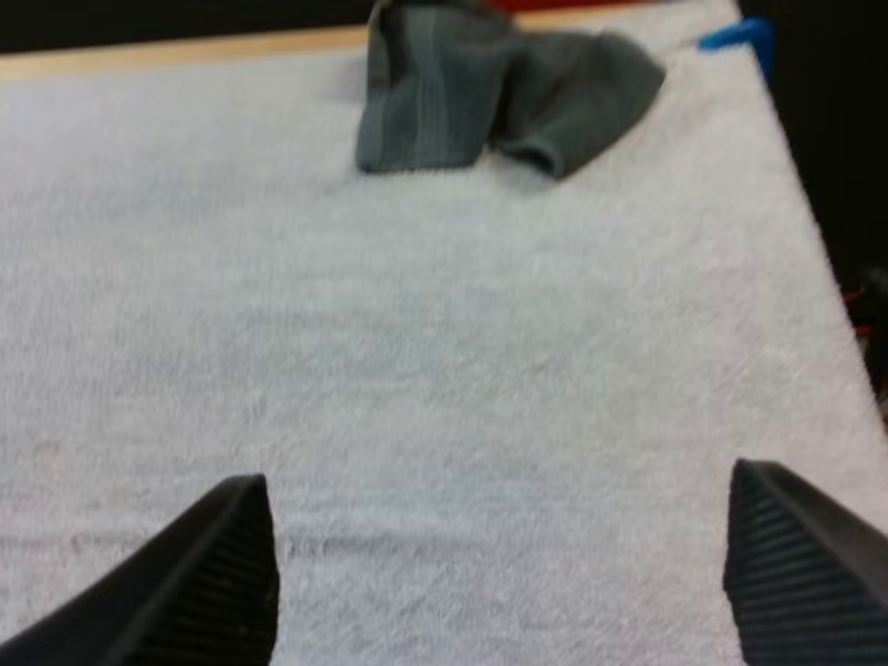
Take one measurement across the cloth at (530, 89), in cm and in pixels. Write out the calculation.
Real size ≈ 19.9 cm
Edge pixels: (368, 84), (655, 93)
Size in the image = √((655 − 368)² + (93 − 84)²) = 287 px
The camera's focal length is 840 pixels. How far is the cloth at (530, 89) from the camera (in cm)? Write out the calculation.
Distance from the camera = focal length × real size ÷ size in the image = 840 × 19.9 ÷ 287 = 58.2 cm
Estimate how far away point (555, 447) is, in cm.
39.0
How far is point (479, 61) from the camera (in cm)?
53.8
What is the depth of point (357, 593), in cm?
35.3
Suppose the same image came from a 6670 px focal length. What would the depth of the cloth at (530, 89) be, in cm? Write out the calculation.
Distance from the camera = focal length × real size ÷ size in the image = 6670 × 19.9 ÷ 287 = 462.5 cm
